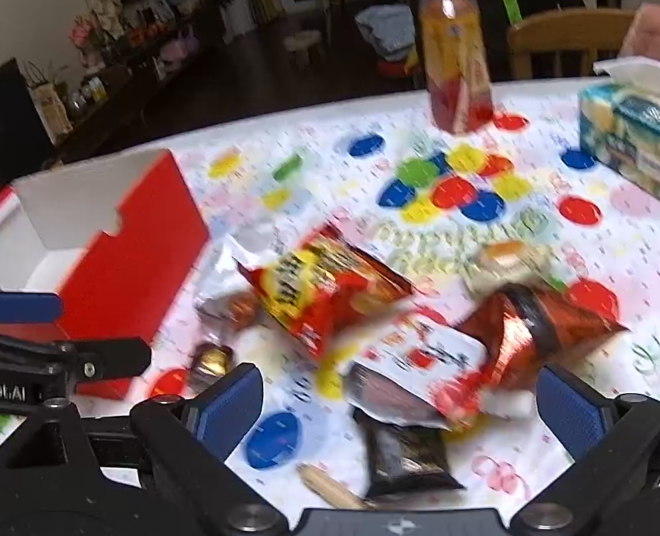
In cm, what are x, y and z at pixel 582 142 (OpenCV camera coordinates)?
(24.9, -12.6, 44.3)

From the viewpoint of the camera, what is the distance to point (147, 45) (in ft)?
10.603

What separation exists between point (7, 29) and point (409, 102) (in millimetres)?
2825

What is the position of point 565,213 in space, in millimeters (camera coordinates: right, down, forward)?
(199, -46, 391)

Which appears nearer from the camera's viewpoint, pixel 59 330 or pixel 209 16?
pixel 59 330

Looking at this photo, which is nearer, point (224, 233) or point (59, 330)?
point (59, 330)

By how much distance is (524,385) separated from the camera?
0.807ft

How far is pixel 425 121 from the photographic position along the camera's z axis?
22.65 inches

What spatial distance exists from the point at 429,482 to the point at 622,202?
0.301 m

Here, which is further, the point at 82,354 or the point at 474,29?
the point at 474,29

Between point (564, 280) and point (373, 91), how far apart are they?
2349mm

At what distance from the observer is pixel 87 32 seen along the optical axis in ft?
9.288

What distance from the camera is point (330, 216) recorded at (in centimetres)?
47.9

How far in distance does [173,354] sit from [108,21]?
3444 millimetres

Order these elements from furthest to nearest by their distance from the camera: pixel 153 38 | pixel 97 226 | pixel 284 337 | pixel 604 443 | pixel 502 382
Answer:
1. pixel 153 38
2. pixel 97 226
3. pixel 284 337
4. pixel 502 382
5. pixel 604 443

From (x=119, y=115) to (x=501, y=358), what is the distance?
10.415ft

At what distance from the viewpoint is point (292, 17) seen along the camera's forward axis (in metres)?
4.439

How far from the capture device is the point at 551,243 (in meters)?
0.366

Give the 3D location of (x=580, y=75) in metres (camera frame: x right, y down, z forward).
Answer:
(0.469, -0.370, 0.815)

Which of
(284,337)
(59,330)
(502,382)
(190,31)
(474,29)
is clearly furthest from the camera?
(190,31)

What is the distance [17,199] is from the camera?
1.778ft

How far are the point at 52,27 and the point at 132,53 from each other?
654 millimetres

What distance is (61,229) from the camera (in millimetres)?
563
